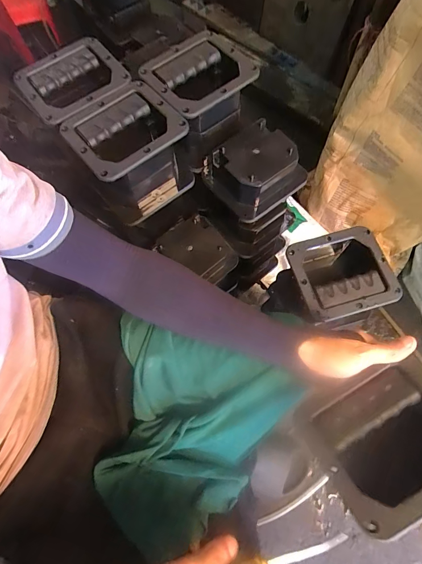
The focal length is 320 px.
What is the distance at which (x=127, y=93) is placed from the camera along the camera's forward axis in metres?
0.484

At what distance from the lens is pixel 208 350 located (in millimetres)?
430

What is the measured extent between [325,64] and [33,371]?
49.19 inches

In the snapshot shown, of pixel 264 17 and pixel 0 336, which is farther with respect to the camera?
pixel 264 17

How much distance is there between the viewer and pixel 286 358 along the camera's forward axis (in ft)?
1.234

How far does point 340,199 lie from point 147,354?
0.664 metres

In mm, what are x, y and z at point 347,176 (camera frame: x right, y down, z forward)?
(337, -260, 800)

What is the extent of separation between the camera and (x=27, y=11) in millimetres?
1363

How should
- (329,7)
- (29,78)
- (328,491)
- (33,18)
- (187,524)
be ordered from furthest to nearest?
1. (33,18)
2. (329,7)
3. (328,491)
4. (29,78)
5. (187,524)

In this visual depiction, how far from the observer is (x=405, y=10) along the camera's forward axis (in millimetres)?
565

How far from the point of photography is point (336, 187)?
82.6 centimetres

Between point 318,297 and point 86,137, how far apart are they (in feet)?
1.344

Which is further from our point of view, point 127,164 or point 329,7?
point 329,7

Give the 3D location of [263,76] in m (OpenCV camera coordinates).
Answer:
(0.186, -0.735, 1.161)

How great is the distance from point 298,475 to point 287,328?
0.545m

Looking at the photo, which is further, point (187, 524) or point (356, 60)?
point (356, 60)

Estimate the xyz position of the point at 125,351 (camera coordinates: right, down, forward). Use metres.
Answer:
(-0.118, 0.097, 0.450)

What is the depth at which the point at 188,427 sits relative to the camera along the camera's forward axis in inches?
16.96

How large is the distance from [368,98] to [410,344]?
0.536 metres

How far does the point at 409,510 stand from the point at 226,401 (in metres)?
0.584

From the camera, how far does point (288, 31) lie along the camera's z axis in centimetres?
114.3

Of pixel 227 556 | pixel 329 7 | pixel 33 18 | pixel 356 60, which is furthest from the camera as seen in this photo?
pixel 33 18

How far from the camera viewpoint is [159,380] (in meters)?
0.439
